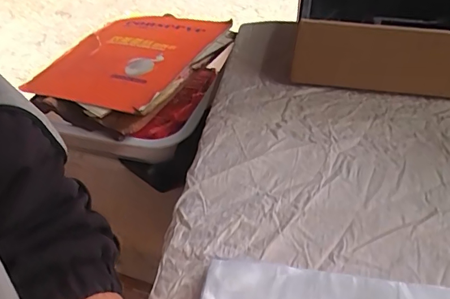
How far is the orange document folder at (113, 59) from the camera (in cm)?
73.6
